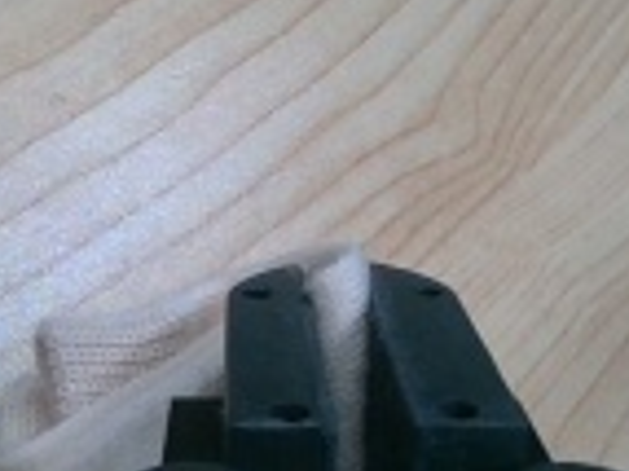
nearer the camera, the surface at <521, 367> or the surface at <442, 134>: the surface at <521, 367>
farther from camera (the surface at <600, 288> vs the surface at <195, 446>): the surface at <600, 288>
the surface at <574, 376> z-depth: 152 mm
